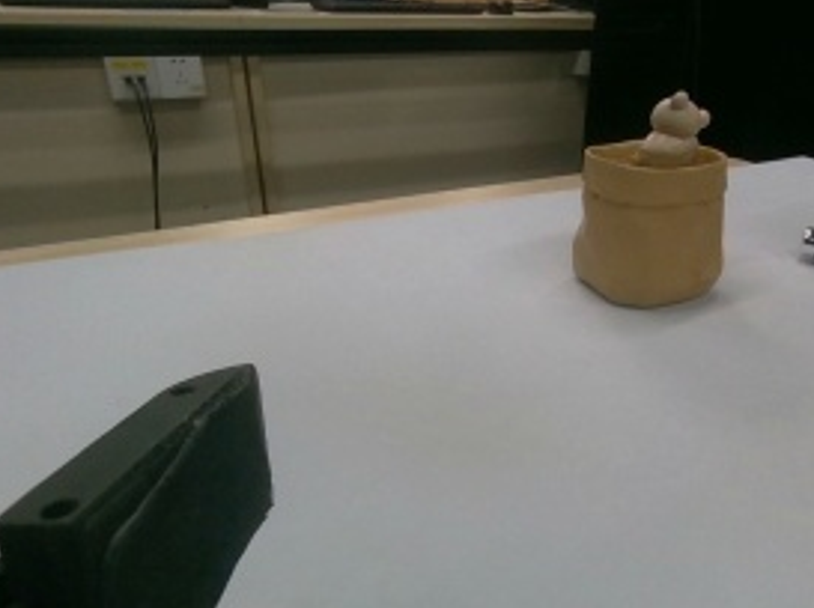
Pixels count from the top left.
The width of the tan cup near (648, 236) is 7.4 centimeters.
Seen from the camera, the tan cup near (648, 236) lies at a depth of 33.6 centimeters.
